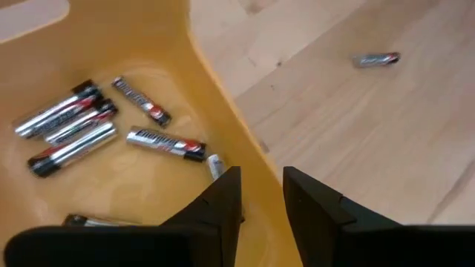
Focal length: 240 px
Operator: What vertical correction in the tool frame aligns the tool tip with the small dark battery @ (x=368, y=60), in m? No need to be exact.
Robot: Up: 0.05 m
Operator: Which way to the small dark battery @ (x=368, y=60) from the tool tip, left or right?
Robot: Right
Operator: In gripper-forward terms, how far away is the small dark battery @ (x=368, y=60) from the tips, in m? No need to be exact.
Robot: Roughly 0.14 m
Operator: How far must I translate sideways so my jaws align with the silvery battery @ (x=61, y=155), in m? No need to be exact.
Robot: Left: 0.11 m
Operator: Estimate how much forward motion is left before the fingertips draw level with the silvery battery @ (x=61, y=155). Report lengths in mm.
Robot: Roughly 30 mm
